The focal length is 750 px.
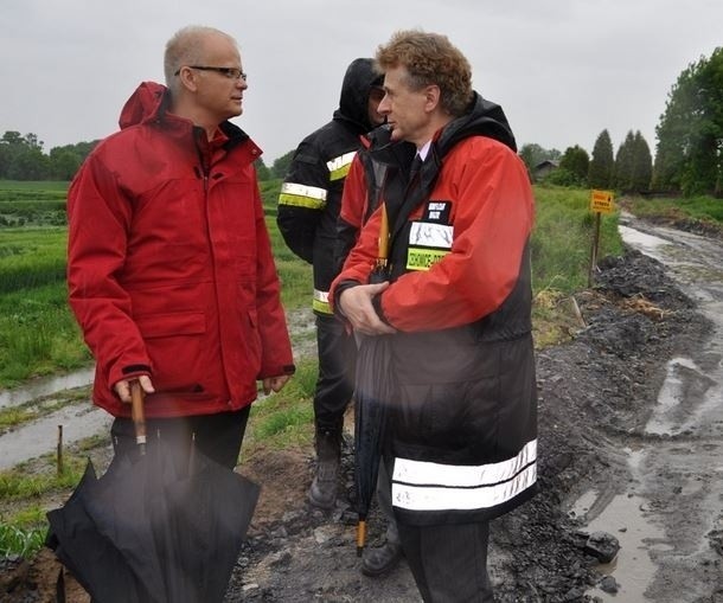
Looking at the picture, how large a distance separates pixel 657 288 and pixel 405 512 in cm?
1193

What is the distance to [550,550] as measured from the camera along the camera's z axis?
3.79 m

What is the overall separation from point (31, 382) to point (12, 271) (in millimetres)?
8402

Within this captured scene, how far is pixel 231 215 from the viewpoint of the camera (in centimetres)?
257

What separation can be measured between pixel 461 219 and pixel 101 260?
1095 millimetres

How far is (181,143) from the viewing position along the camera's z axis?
8.00ft

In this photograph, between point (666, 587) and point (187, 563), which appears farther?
point (666, 587)

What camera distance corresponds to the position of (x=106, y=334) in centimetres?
220

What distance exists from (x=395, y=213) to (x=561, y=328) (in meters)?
7.41

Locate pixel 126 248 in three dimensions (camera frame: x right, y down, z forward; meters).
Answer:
(-0.74, -0.17, 2.35)

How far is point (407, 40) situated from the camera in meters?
2.24

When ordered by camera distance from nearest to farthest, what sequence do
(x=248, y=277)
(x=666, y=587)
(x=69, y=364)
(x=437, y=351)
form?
(x=437, y=351)
(x=248, y=277)
(x=666, y=587)
(x=69, y=364)

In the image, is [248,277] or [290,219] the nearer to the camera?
[248,277]

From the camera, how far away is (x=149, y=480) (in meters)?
2.18

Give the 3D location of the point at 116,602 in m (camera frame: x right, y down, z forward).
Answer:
(-0.71, 0.87, 2.16)

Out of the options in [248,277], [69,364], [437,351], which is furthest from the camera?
[69,364]

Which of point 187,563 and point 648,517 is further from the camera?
point 648,517

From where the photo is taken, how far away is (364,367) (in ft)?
7.52

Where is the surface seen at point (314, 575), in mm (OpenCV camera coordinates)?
(-207, 1212, 3307)

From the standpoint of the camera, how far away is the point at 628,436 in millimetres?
5855

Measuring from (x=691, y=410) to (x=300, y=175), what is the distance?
459 centimetres

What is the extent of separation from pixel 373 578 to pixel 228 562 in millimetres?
1079

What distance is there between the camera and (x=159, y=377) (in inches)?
93.9
